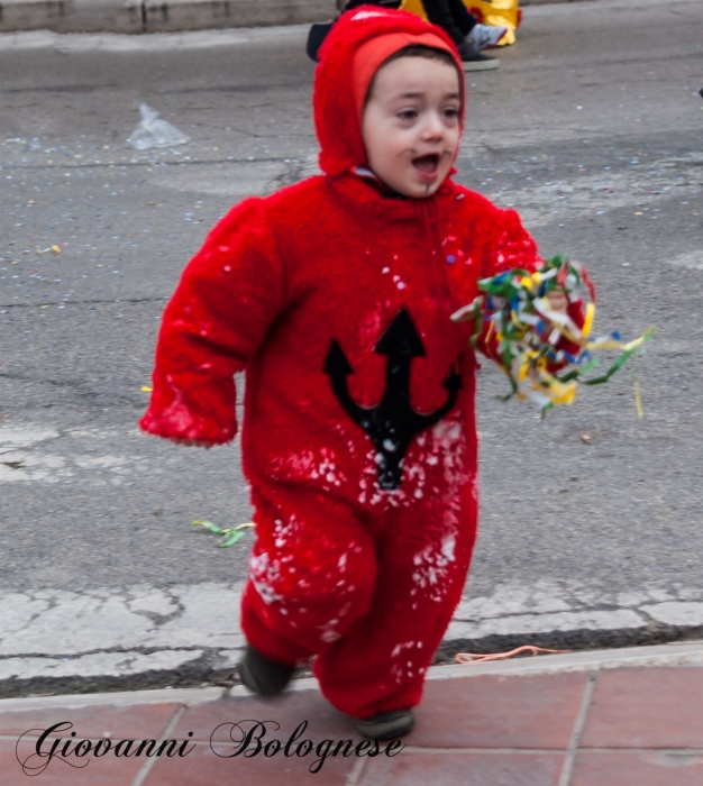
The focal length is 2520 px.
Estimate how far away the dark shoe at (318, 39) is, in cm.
1357.8
